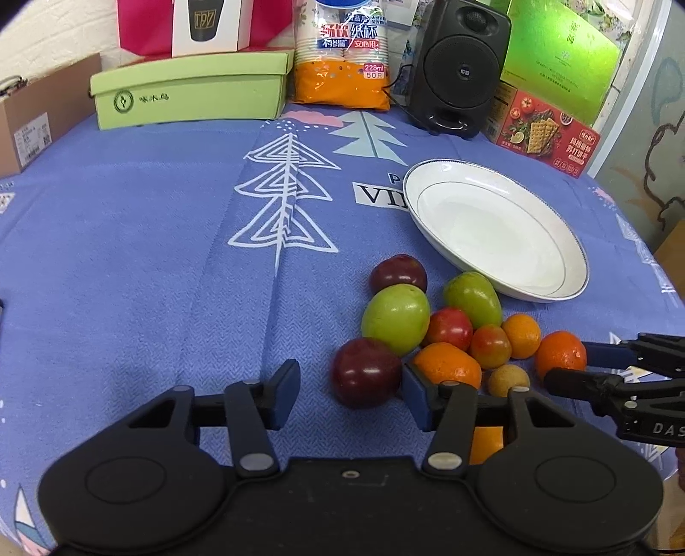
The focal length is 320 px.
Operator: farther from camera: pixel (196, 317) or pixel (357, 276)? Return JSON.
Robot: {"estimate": "pixel (357, 276)"}
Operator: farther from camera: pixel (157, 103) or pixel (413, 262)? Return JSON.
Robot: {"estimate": "pixel (157, 103)"}
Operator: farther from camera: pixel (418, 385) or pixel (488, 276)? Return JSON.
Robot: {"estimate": "pixel (488, 276)"}
